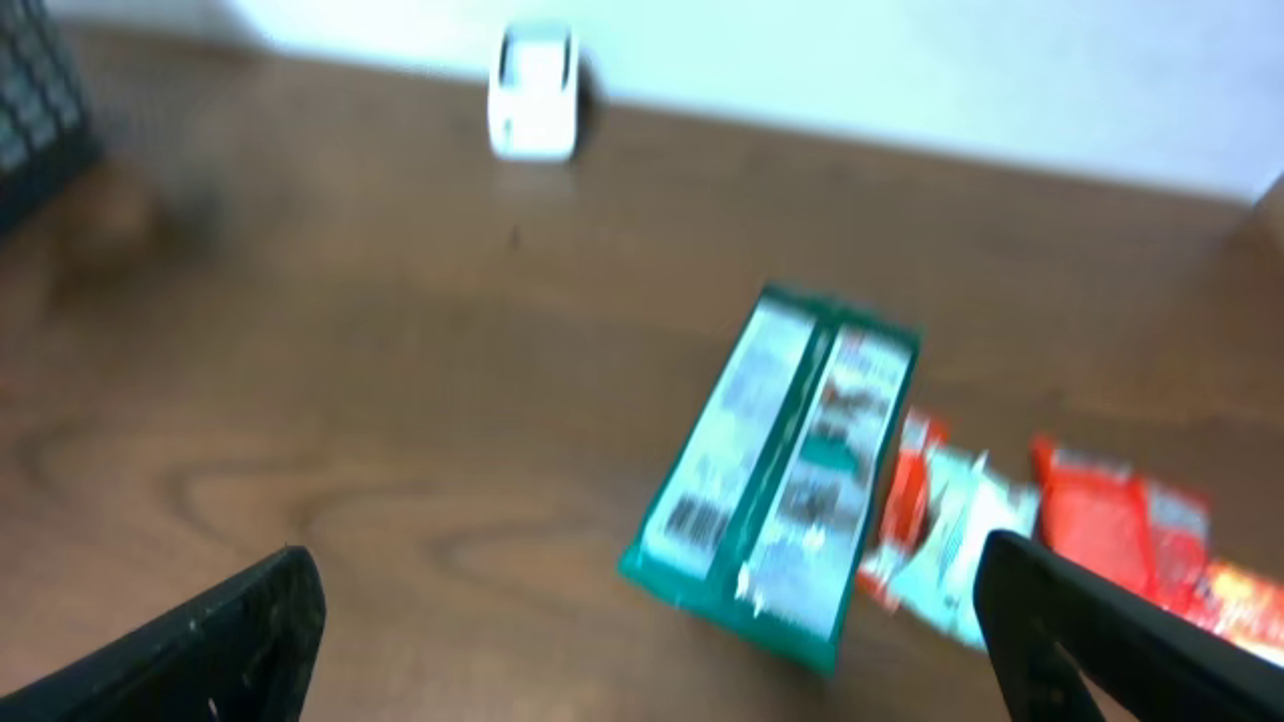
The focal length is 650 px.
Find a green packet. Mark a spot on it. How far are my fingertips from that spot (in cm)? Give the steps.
Where the fingertips would meet: at (634, 597), depth ≈ 9.5 cm
Green packet: at (743, 552), depth ≈ 41.8 cm
Ahead = object depth - fingertip depth = 41.8 - 9.5 = 32.3 cm
Right of the fingertips ≈ 6.9 cm
Down from the fingertips ≈ 9.0 cm
Total distance = √(ahead² + right² + down²) = √(32.3² + 6.9² + 9.0²) = 34.2 cm
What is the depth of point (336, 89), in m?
0.77
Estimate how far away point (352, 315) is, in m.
0.54
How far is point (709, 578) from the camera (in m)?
0.41
